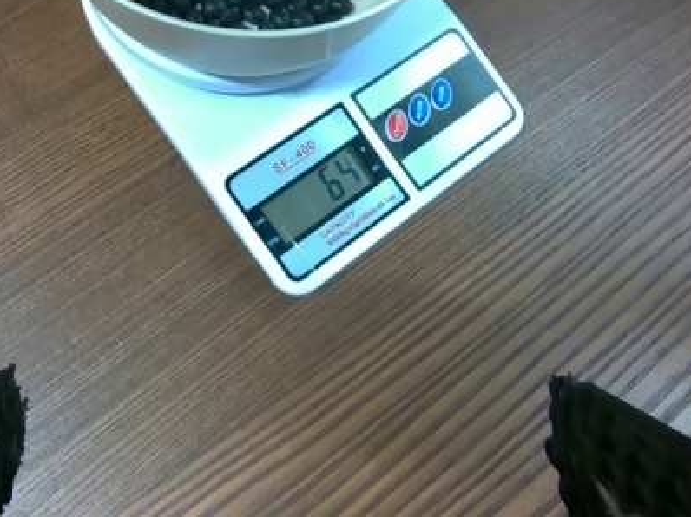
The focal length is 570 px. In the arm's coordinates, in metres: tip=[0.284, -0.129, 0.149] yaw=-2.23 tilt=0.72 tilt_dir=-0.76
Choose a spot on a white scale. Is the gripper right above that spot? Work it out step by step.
White scale: pixel (322, 160)
Spot straight below the gripper: (265, 375)
Gap right in the image ≈ 0.023 m
Gap up in the image ≈ 0.095 m
Image right, in the arm's axes = (cos(yaw), sin(yaw)) = (cos(-2.23), sin(-2.23)) = (-0.612, -0.790)
Image up, in the arm's axes = (-sin(yaw), cos(yaw)) = (0.790, -0.612)
Move = gap right × image right + gap up × image up = 0.023 × (-0.612, -0.790) + 0.095 × (0.790, -0.612) = (0.061, -0.076) m
Goal = tip + move = (0.284, -0.129) + (0.061, -0.076) = (0.345, -0.205) m
Distance to move = √(0.061² + (-0.076)²) = 0.097 m
Lined up (within 0.02 m)? 0.097 ≥ 0.02, so no
